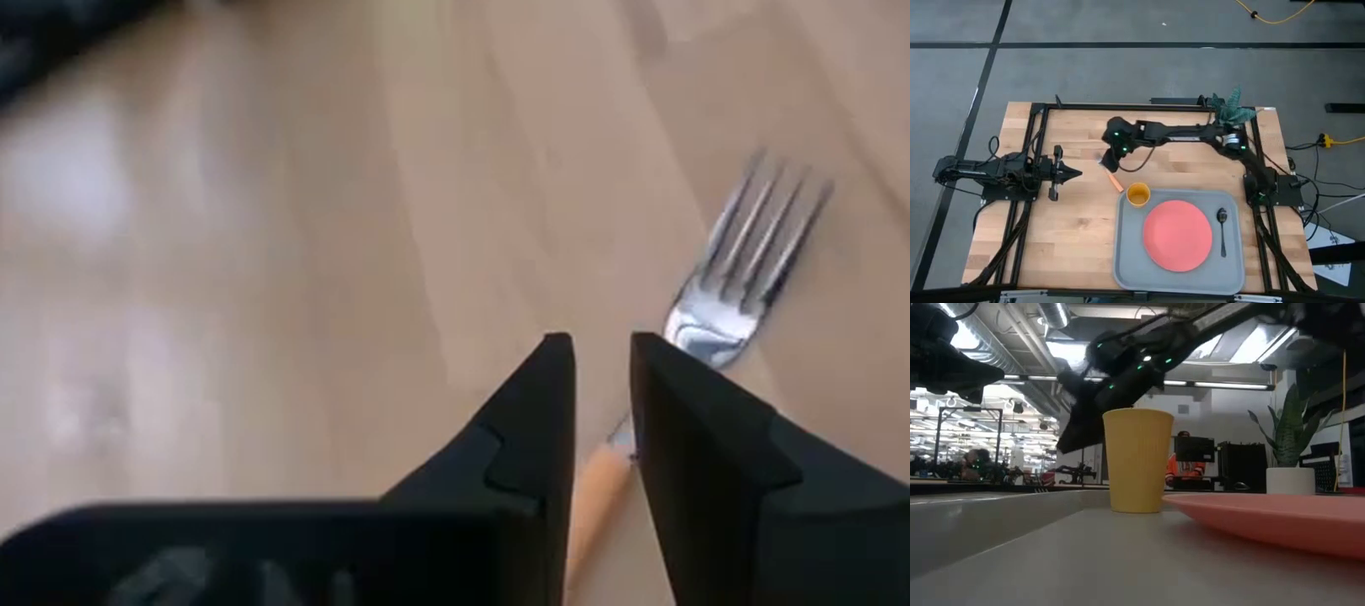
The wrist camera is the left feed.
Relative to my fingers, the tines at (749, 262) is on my right.
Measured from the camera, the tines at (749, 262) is 18 cm away.
